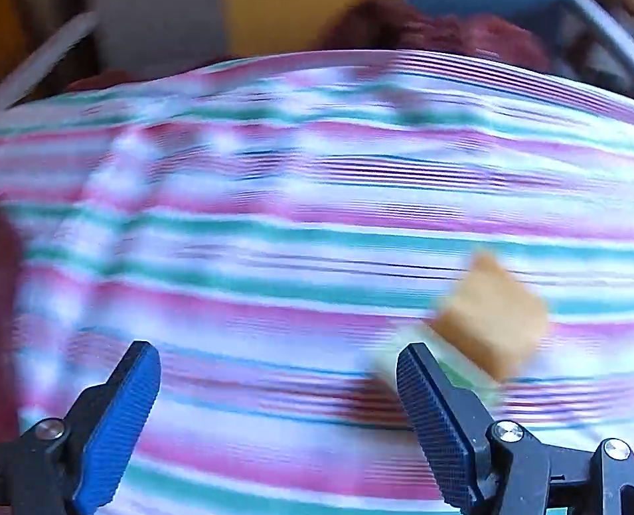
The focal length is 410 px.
is the point at (232, 231) further away than 0.1 m from cam
A. No B. Yes
B
is the point at (344, 192) further away than 0.1 m from cam
A. Yes B. No
A
is the point at (449, 320) further away than 0.3 m from cam
A. No B. Yes
A
is the point at (366, 421) further away than 0.4 m from cam
A. Yes B. No
B
is the point at (536, 52) further away than 1 m from cam
A. Yes B. No
B
is the point at (357, 20) further away than 0.3 m from cam
A. Yes B. No
A
Depth estimate for the point at (565, 482), please.
A. 0.06 m B. 0.03 m C. 0.02 m
A
What distance separates the point at (366, 421) from the point at (536, 52)?
A. 0.07 m B. 0.69 m C. 0.16 m D. 0.33 m
B
